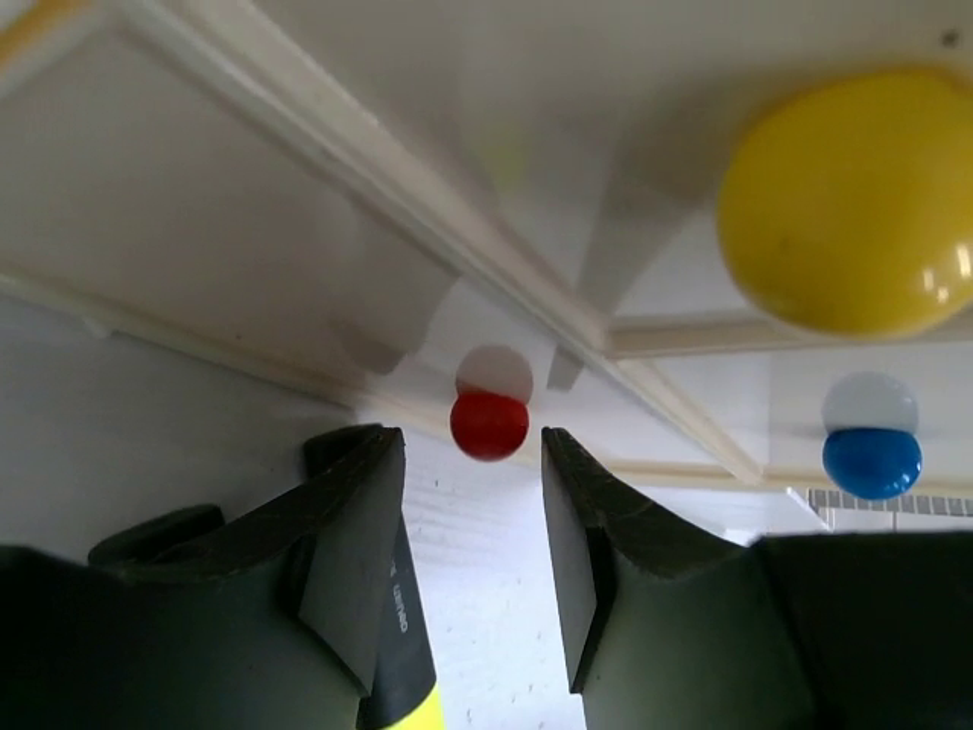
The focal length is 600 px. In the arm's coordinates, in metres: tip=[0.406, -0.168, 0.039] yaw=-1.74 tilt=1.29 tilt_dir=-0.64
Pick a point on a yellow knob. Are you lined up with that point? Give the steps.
Yellow knob: pixel (846, 196)
Where the gripper would land if it went straight down: (467, 438)
Error right in the image ≈ -0.081 m (measured in the arm's xy plane; from this camera angle, the point appears right of the landing spot)
Error up in the image ≈ 0.012 m
Image right, in the arm's axes = (cos(yaw), sin(yaw)) = (cos(-1.74), sin(-1.74)) = (-0.168, -0.986)
Image up, in the arm's axes = (-sin(yaw), cos(yaw)) = (0.986, -0.168)
Move = error right × image right + error up × image up = -0.081 × (-0.168, -0.986) + 0.012 × (0.986, -0.168) = (0.025, 0.078) m
Goal = tip + move = (0.406, -0.168) + (0.025, 0.078) = (0.431, -0.090) m
Distance to move = √(0.025² + 0.078²) = 0.082 m
Lined up (within 0.02 m)? 0.082 ≥ 0.02, so no
